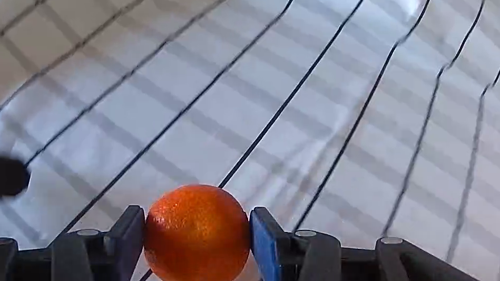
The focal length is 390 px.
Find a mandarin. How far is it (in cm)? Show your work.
Position in the image: (197, 227)
Opposite edges: (144, 238), (250, 238)
Span in the image = 250 - 144 = 106 px
True span ~ 3.4 cm
Depth = focal length * true span / span in the image = 390 * 3.4 / 106 = 12.5 cm
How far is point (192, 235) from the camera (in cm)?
11.7
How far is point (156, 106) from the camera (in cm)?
24.2
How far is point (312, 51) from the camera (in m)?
0.284
